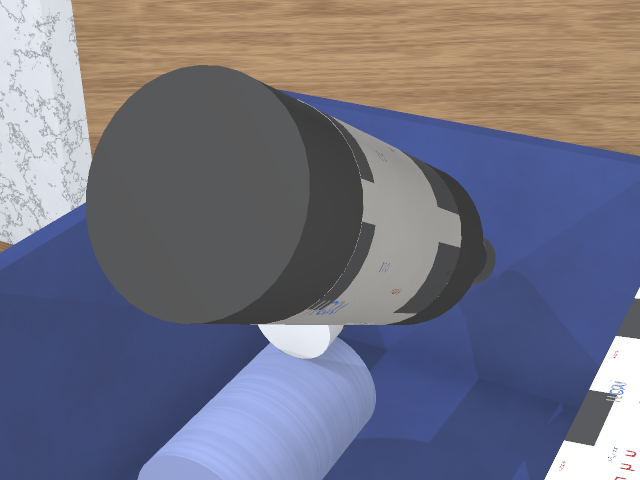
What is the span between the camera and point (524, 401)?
0.606 metres

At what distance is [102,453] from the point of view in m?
0.522

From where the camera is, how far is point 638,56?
3.173m

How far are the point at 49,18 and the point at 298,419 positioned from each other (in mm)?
2101

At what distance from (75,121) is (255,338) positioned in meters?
1.993

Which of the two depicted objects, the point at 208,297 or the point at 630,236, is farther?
the point at 630,236

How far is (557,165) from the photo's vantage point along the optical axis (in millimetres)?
538

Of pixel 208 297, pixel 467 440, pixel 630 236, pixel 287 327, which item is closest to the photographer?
pixel 208 297

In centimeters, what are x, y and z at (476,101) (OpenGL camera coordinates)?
(52.0, 46.1, -323.2)

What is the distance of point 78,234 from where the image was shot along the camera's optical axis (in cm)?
46.4

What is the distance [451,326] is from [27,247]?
0.286 meters

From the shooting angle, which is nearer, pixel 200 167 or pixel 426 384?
pixel 200 167

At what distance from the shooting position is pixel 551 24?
10.216 feet

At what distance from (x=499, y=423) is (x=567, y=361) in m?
0.056

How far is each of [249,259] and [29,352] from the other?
0.712 feet

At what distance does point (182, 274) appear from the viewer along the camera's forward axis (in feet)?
0.926

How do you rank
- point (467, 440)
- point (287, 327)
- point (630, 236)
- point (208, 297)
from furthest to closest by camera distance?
point (467, 440)
point (630, 236)
point (287, 327)
point (208, 297)

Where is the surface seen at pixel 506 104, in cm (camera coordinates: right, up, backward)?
(62.2, 45.2, -324.0)

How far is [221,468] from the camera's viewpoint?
410mm

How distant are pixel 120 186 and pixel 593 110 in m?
3.150

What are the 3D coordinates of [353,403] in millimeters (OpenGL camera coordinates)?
(16, -80, -478)

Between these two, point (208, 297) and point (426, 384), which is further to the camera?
point (426, 384)

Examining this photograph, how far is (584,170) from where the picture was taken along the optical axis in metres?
0.531
